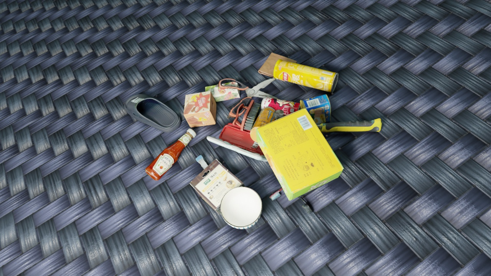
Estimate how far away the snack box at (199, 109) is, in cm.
123.7
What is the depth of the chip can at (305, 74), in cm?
121.6
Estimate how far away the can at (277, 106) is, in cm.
117.8
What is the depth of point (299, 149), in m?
0.924
